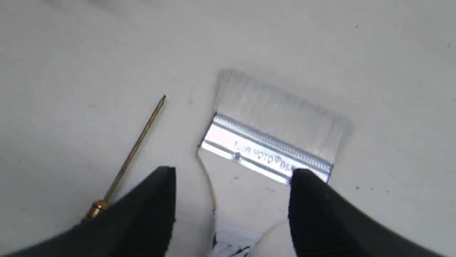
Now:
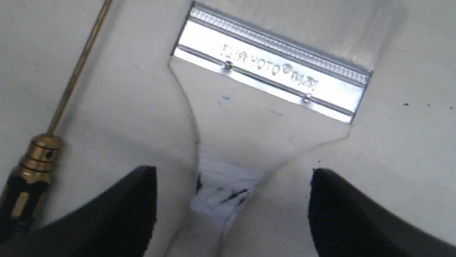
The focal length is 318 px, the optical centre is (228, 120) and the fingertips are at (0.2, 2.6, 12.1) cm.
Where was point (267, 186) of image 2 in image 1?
[263, 245]
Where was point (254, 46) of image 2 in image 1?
[255, 143]
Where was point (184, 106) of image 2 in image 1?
[205, 182]
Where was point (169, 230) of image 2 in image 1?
out of view
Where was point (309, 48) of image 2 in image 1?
[292, 146]
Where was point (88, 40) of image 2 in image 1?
[142, 133]
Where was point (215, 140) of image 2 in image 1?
[227, 208]
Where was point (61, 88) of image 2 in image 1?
[118, 166]
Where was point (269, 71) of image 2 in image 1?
[265, 160]
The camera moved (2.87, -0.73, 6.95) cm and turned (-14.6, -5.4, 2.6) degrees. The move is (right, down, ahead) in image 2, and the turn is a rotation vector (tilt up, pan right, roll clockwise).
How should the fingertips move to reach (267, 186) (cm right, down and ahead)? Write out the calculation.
Match in image 1: (263, 245)
Lens distortion: small
Corrected for the turn = (263, 245) rotated by (14.6, 5.4, -2.6) degrees = (294, 157)
Shift in y = 157 - 186 = -29 px
Pixels from centre = 157 - 120 = 37 px
Depth = (focal length * move down - pixels from centre * move ahead) / shift = (318 * (-0.73) - 37 * 6.95) / (-29) = (-232.14 - 257.15) / (-29) = -489.29 / (-29) = 16.9 cm
Right of the camera = (x - centre x) * depth / focal length = (267 - 228) * 16.9 / 318 = 2.1 cm
Down from the camera = (y - centre y) * depth / focal length = (186 - 120) * 16.9 / 318 = 3.5 cm
From the fingertips = (right, down, depth) - fingertips = (2.1, 3.5, 16.9) - (0.2, 2.6, 12.1) = (1.9, 0.9, 4.8) cm
Between the fingers? no
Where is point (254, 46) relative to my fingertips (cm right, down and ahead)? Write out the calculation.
Match in image 1: (255, 143)
Lens distortion: small
Corrected for the turn = (255, 143) rotated by (14.6, 5.4, -2.6) degrees = (285, 59)
Shift in x = 285 - 254 = 31 px
Pixels from centre = 285 - 228 = 57 px
Depth = (focal length * move right - pixels from centre * move ahead) / shift = (318 * 2.87 - 57 * 6.95) / 31 = (912.66 - 396.15) / 31 = 516.51 / 31 = 16.7 cm
Right of the camera = (x - centre x) * depth / focal length = (254 - 228) * 16.7 / 318 = 1.4 cm
Down from the camera = (y - centre y) * depth / focal length = (46 - 120) * 16.7 / 318 = -3.9 cm
From the fingertips = (right, down, depth) - fingertips = (1.4, -3.9, 16.7) - (0.2, 2.6, 12.1) = (1.2, -6.5, 4.6) cm
Between the fingers? no
